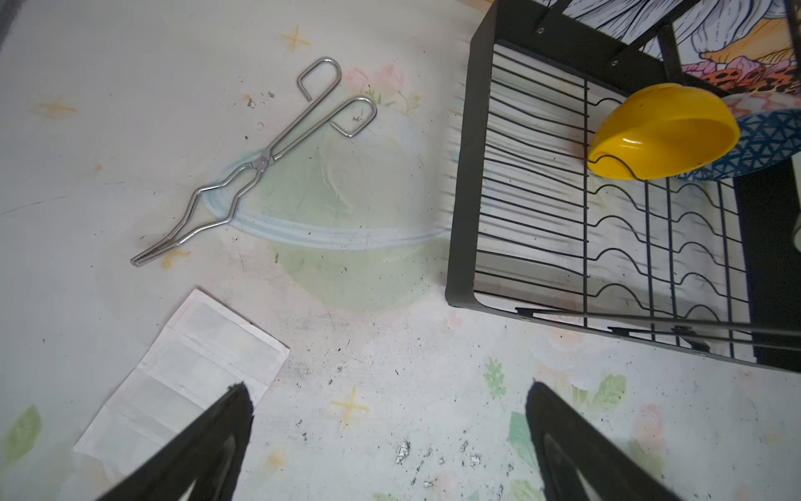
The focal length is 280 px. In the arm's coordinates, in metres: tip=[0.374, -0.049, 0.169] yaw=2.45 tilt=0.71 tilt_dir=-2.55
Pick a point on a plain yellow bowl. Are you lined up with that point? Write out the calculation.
Plain yellow bowl: pixel (668, 108)
Where the gripper would land if it went straight down: (345, 345)
Error right in the picture ≈ 0.268 m
Error up in the picture ≈ 0.187 m
Picture right, in the arm's axes = (cos(yaw), sin(yaw)) = (cos(2.45), sin(2.45)) = (-0.770, 0.638)
Picture up, in the arm's axes = (-sin(yaw), cos(yaw)) = (-0.638, -0.770)
Move = error right · picture right + error up · picture up = 0.268 · (-0.770, 0.638) + 0.187 · (-0.638, -0.770) = (-0.326, 0.027) m
Goal = tip + move = (0.374, -0.049) + (-0.326, 0.027) = (0.048, -0.022) m
Length of the move = √((-0.326)² + 0.027²) = 0.327 m
Lined up (within 0.02 m)? 0.327 ≥ 0.02, so no
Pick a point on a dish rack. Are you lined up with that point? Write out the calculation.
Dish rack: pixel (580, 251)
Where the gripper would land if it went straight down: (345, 345)
Error right in the picture ≈ 0.264 m
Error up in the picture ≈ 0.086 m
Picture right, in the arm's axes = (cos(yaw), sin(yaw)) = (cos(2.45), sin(2.45)) = (-0.770, 0.638)
Picture up, in the arm's axes = (-sin(yaw), cos(yaw)) = (-0.638, -0.770)
Move = error right · picture right + error up · picture up = 0.264 · (-0.770, 0.638) + 0.086 · (-0.638, -0.770) = (-0.258, 0.102) m
Goal = tip + move = (0.374, -0.049) + (-0.258, 0.102) = (0.116, 0.053) m
Length of the move = √((-0.258)² + 0.102²) = 0.277 m
Lined up (within 0.02 m)? 0.277 ≥ 0.02, so no
